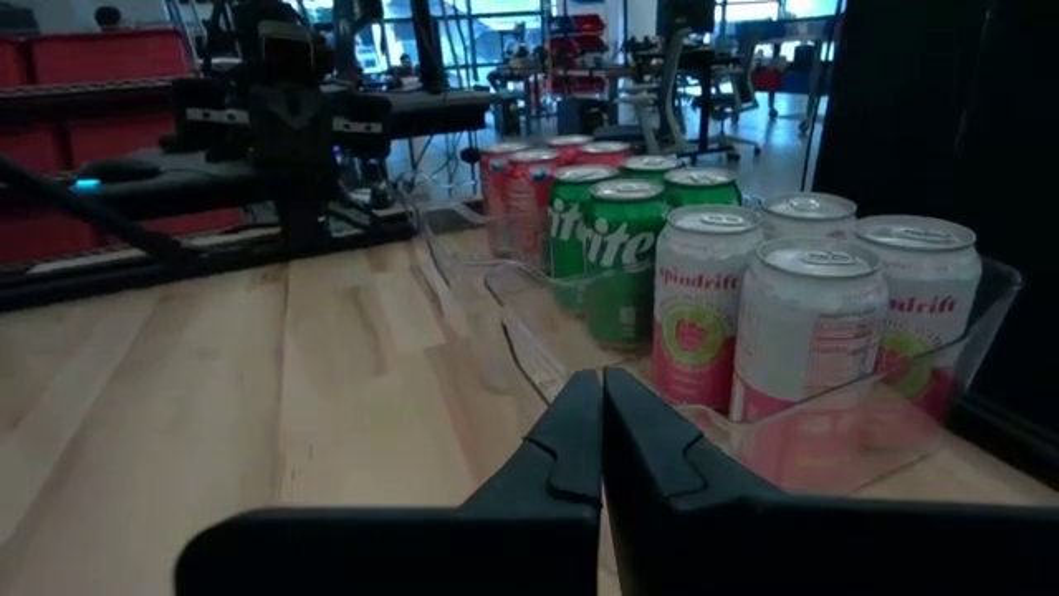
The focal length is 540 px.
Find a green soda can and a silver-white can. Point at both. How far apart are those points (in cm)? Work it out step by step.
Green soda can: pixel (575, 176), depth ≈ 46.0 cm
Silver-white can: pixel (814, 297), depth ≈ 24.1 cm
Gap across the image ≈ 13.9 cm
Depth gap = 46.0 - 24.1 = 21.9 cm
Total distance = √(gap across the image² + depth gap²) = √(13.9² + 21.9²) = 25.9 cm
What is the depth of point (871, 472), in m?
0.293
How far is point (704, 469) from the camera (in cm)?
6.5
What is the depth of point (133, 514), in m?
0.308
